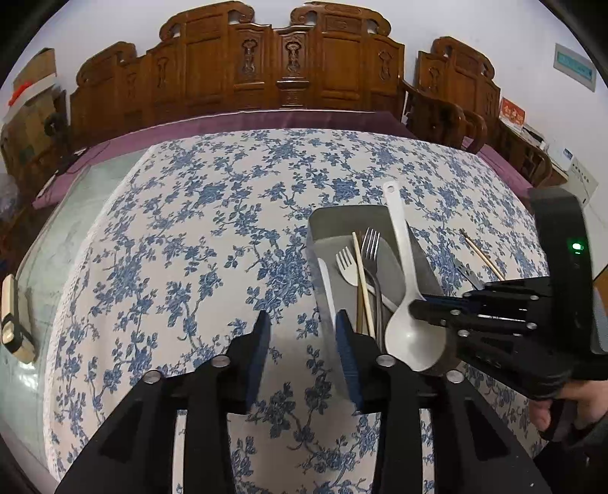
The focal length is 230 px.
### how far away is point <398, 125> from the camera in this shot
about 93.7cm

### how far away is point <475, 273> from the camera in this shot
about 29.0cm

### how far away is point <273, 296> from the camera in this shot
about 25.8cm

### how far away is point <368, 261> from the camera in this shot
about 28.2cm

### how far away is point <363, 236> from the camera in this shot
about 30.8cm

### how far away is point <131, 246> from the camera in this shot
about 28.8cm

